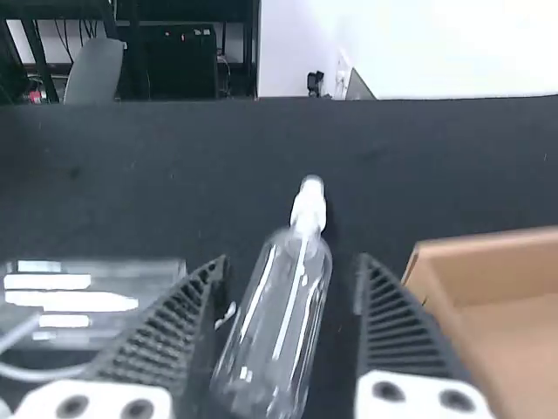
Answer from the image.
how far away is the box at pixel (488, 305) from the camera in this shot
21.2 centimetres
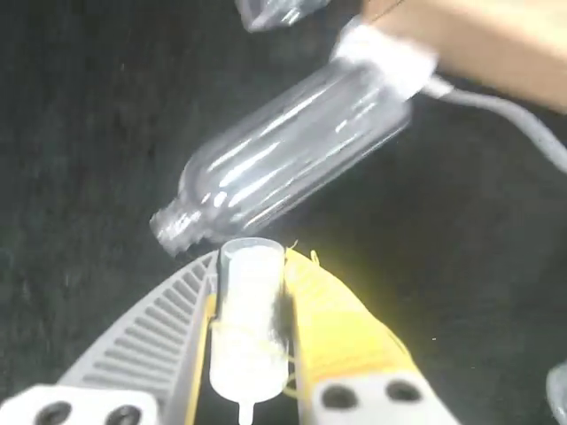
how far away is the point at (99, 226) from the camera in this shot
18.2 centimetres
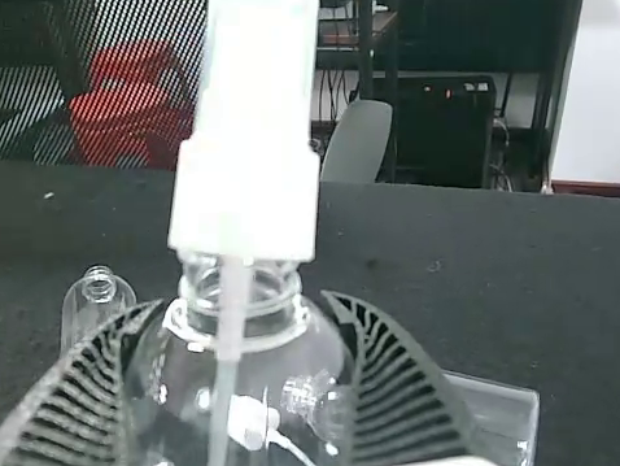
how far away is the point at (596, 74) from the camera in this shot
160.5 centimetres
